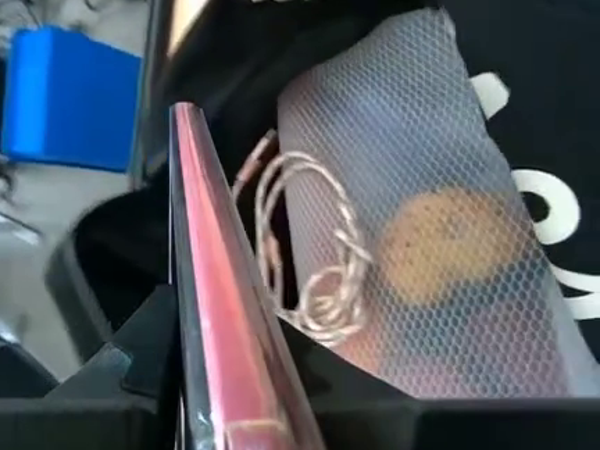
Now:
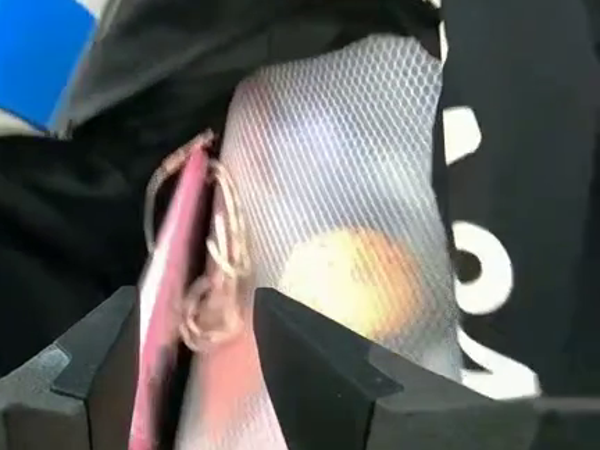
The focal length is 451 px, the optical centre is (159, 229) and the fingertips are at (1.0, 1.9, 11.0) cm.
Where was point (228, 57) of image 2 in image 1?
[267, 75]
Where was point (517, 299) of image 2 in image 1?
[583, 226]
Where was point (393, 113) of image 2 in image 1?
[437, 71]
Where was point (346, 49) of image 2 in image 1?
[373, 33]
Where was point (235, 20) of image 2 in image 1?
[263, 43]
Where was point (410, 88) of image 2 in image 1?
[442, 45]
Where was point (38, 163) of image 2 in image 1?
[132, 216]
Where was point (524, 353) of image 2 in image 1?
out of view
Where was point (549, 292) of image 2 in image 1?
out of view
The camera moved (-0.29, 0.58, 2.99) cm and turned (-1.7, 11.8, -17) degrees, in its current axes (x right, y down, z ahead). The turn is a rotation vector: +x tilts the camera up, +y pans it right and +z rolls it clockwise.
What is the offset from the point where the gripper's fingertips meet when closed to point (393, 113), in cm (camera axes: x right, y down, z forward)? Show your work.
Same point in image 1: (437, 71)
Lens distortion: small
Corrected for the turn = (437, 71) rotated by (1.7, -11.8, 17) degrees = (356, 140)
Shift in x = 356 - 393 = -37 px
Pixels from centre = 356 - 159 = 197 px
Depth = (focal length * move right - pixels from centre * move ahead) / shift = (451 * (-0.29) - 197 * 2.99) / (-37) = (-130.79 - 589.03) / (-37) = -719.82 / (-37) = 19.5 cm
Right of the camera = (x - centre x) * depth / focal length = (393 - 159) * 19.5 / 451 = 10.1 cm
Down from the camera = (y - centre y) * depth / focal length = (113 - 229) * 19.5 / 451 = -5.0 cm
Offset = (right, down, depth) - fingertips = (10.1, -5.0, 19.5) - (1.0, 1.9, 11.0) = (9.1, -6.9, 8.5) cm
If I closed now, would that point be between the fingertips? no
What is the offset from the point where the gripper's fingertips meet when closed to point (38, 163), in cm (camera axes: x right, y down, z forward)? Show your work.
Same point in image 1: (132, 216)
Lens distortion: small
Corrected for the turn = (132, 216) rotated by (1.7, -11.8, 17) degrees = (45, 180)
Shift in y = 180 - 163 = 17 px
Pixels from centre = 180 - 229 = -49 px
Depth = (focal length * move down - pixels from centre * move ahead) / shift = (451 * 0.58 - (-49) * 2.99) / 17 = (261.58 - (-146.51)) / 17 = 408.09 / 17 = 24.0 cm
Right of the camera = (x - centre x) * depth / focal length = (38 - 159) * 24.0 / 451 = -6.4 cm
Down from the camera = (y - centre y) * depth / focal length = (163 - 229) * 24.0 / 451 = -3.5 cm
Offset = (right, down, depth) - fingertips = (-6.4, -3.5, 24.0) - (1.0, 1.9, 11.0) = (-7.4, -5.4, 13.0) cm
If I closed now, would that point be between the fingertips? no
